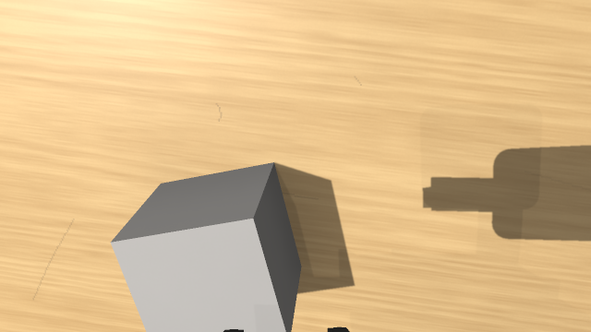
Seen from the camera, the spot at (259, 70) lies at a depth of 8.4 inches.
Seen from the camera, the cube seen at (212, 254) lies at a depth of 7.3 inches.
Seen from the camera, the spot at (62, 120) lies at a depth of 9.0 inches.
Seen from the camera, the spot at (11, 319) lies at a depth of 10.8 inches.
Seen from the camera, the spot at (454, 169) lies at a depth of 8.7 inches.
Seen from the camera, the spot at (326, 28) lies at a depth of 8.1 inches.
